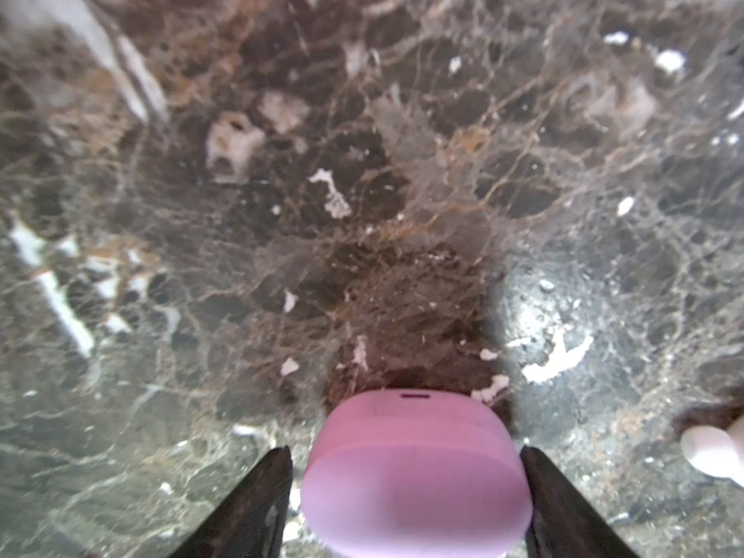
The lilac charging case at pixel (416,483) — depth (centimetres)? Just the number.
7.9
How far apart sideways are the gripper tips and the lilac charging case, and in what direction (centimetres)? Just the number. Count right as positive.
0.5
